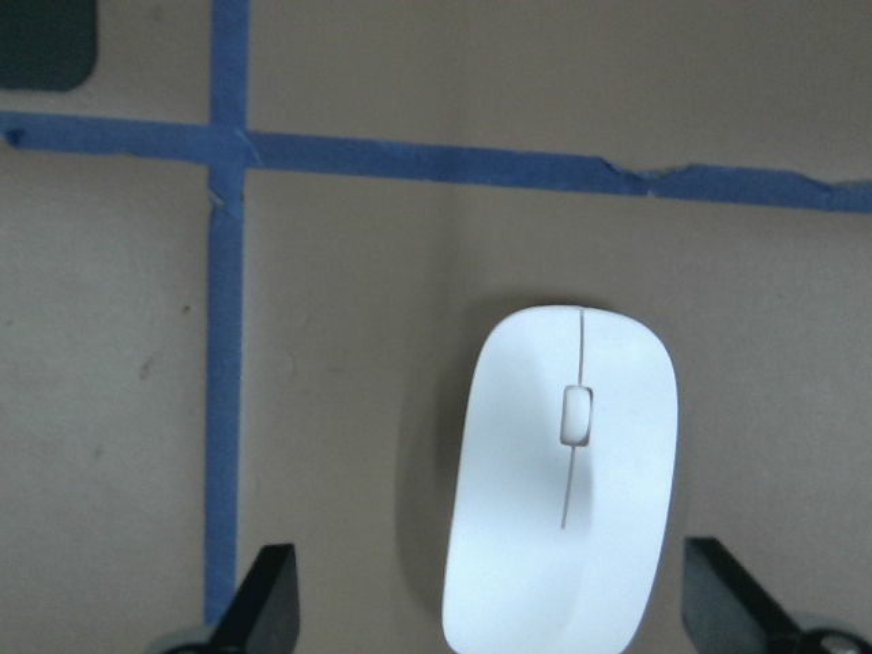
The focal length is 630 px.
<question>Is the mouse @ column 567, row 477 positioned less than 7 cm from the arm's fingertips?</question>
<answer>Yes</answer>
